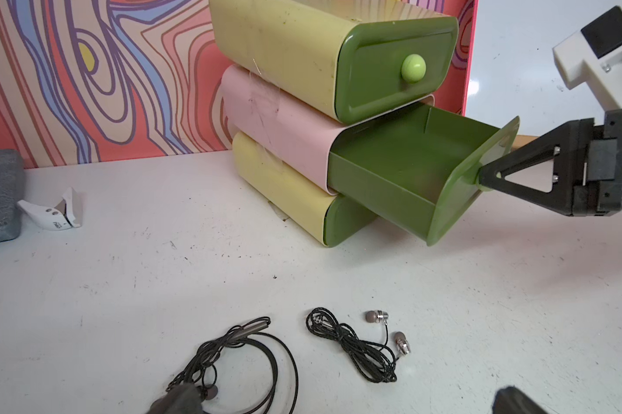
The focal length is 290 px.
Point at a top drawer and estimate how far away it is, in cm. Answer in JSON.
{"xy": [350, 48], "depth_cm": 22.9}
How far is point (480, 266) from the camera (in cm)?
38.1
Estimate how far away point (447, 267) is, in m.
0.37
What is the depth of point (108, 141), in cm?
46.8
